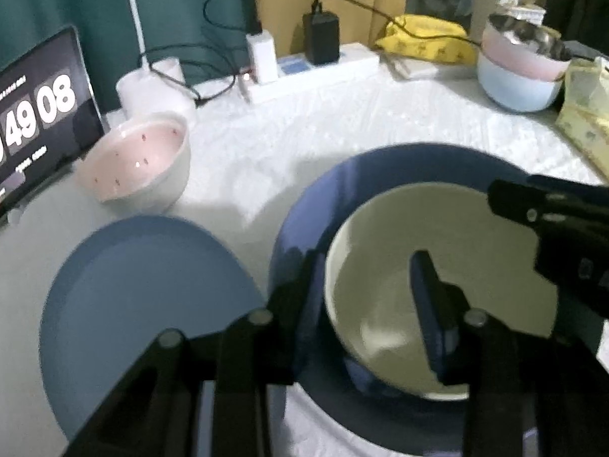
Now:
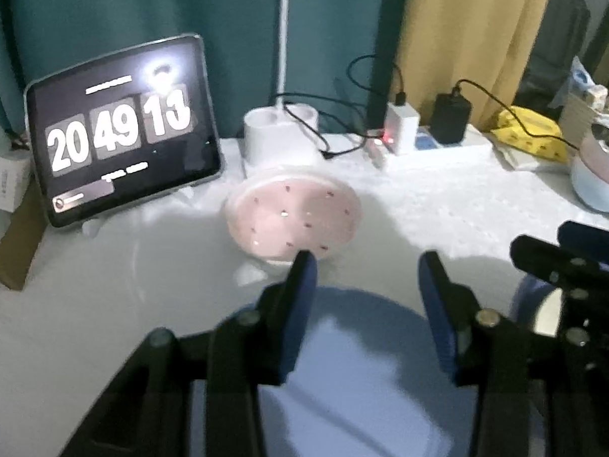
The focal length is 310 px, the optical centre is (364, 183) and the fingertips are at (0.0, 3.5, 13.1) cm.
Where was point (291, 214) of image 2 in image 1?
[151, 160]
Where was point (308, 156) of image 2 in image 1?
[177, 106]
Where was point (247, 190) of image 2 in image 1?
[106, 146]
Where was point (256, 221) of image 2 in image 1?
[119, 173]
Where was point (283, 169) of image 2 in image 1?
[135, 120]
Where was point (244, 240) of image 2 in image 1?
[103, 192]
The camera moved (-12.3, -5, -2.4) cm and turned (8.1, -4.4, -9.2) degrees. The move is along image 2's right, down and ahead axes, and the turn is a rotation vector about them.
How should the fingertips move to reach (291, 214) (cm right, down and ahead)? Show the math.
Match in image 1: (151, 160)
Lens distortion: too large to triangulate
Depth by eye ≈ 31.3 cm
Right of the camera = (x − centre x) × depth ÷ focal length = (291 − 364) × 31.3 ÷ 310 = -7.4 cm
Down from the camera = (y − centre y) × depth ÷ focal length = (214 − 183) × 31.3 ÷ 310 = 3.1 cm
Offset = (right, down, depth) − fingertips = (-7.4, 3.1, 31.3) − (0.0, 3.5, 13.1) = (-7.4, -0.4, 18.2) cm
Would closing now pinch that exact spot? no
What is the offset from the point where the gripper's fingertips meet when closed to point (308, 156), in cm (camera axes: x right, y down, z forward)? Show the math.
Match in image 1: (177, 106)
Lens distortion: too large to triangulate
Depth by eye ≈ 38.2 cm
Right of the camera = (x − centre x) × depth ÷ focal length = (308 − 364) × 38.2 ÷ 310 = -6.9 cm
Down from the camera = (y − centre y) × depth ÷ focal length = (156 − 183) × 38.2 ÷ 310 = -3.3 cm
Offset = (right, down, depth) − fingertips = (-6.9, -3.3, 38.2) − (0.0, 3.5, 13.1) = (-6.9, -6.8, 25.1) cm
Would closing now pinch that exact spot? no
